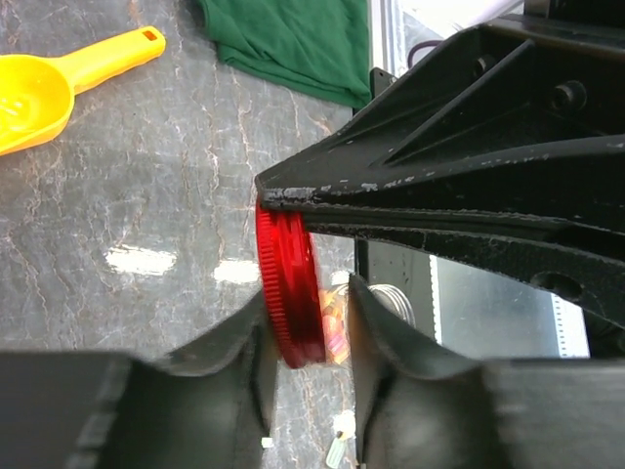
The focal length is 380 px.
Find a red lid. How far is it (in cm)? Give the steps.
Pixel: (287, 261)
Edges: (281, 212), (299, 367)
Apparent span = √((299 − 281)² + (367 − 212)²) = 156 px
Physical span ≈ 4.6 cm
Distance from the camera = focal length × physical span / apparent span = 380 × 4.6 / 156 = 11.2 cm
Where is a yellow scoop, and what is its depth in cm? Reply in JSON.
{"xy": [40, 87], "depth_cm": 27.3}
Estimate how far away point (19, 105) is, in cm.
27.4
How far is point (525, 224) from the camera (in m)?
0.08
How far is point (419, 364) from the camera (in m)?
0.07
